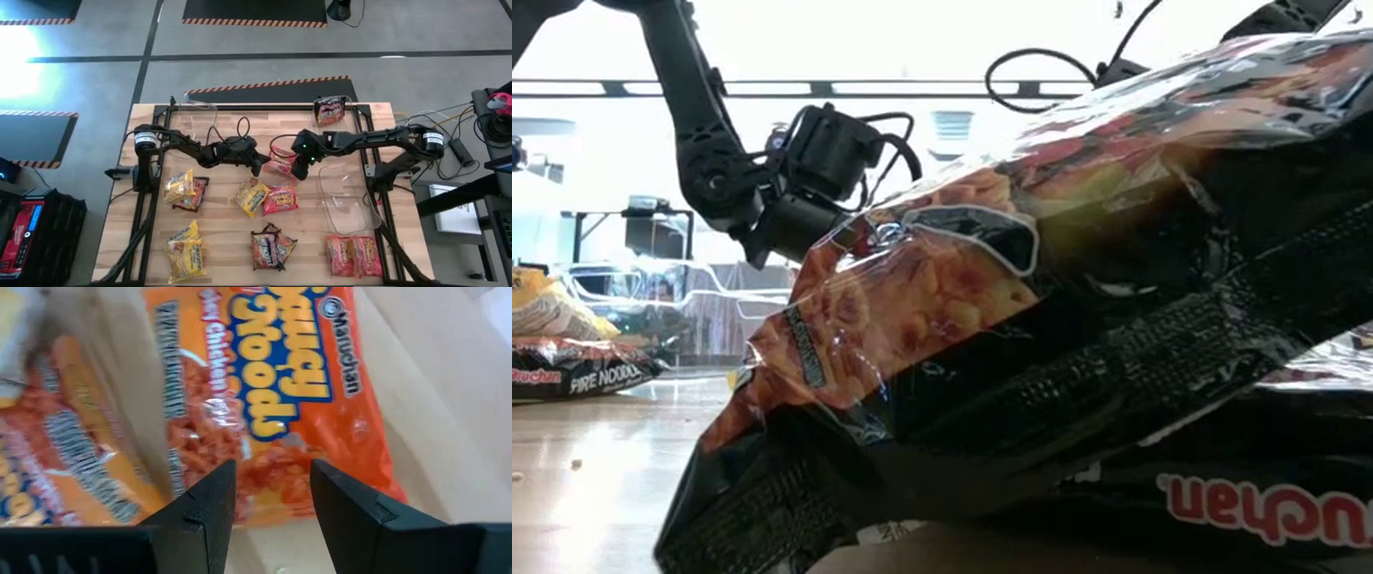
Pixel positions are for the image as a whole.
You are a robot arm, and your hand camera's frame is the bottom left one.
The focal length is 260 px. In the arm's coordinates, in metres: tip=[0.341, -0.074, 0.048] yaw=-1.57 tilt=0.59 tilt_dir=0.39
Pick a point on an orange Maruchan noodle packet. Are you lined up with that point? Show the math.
Orange Maruchan noodle packet: pixel (296, 381)
Spot straight below the gripper: (284, 475)
Offset right in the image ≈ 0.008 m
Offset up in the image ≈ 0.043 m
Image right, in the arm's axes = (cos(yaw), sin(yaw)) = (cos(-1.57), sin(-1.57)) = (0.001, -1.000)
Image up, in the arm's axes = (-sin(yaw), cos(yaw)) = (1.000, 0.001)
Move = offset right × image right + offset up × image up = 0.008 × (0.001, -1.000) + 0.043 × (1.000, 0.001) = (0.043, -0.008) m
New position = tip + move = (0.341, -0.074) + (0.043, -0.008) = (0.384, -0.082) m
Length of the move = √(0.043² + (-0.008)²) = 0.044 m
Lined up (within 0.02 m)? 0.044 ≥ 0.02, so no
